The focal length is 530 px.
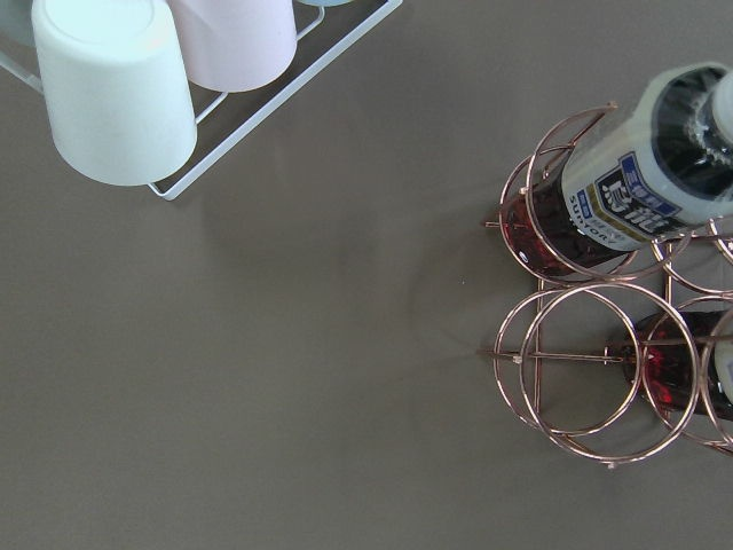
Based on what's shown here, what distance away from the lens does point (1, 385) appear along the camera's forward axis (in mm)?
369

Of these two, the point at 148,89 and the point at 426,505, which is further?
the point at 426,505

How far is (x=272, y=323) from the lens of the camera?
1.212ft

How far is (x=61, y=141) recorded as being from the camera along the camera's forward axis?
0.271 metres

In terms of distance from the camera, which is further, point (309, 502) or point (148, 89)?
point (309, 502)

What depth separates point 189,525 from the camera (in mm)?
360

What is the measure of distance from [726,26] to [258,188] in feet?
1.161

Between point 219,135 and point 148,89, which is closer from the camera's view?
point 148,89

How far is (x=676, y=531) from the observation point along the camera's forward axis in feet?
1.168

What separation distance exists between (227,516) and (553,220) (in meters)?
0.284

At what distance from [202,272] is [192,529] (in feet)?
0.575

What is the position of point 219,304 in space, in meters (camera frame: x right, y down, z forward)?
(-0.103, 0.018, 0.371)

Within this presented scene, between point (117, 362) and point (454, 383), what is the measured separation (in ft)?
0.764

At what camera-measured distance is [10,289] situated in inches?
14.72

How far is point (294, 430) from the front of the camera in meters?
0.364

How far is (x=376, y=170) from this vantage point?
1.231 ft

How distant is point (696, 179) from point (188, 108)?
0.779ft

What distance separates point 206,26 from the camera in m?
0.253

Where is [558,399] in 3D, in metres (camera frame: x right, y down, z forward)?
(0.130, 0.083, 0.363)

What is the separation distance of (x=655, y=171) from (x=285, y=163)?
24.2 cm

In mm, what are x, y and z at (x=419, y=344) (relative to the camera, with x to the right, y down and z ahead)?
(36, 46, 367)
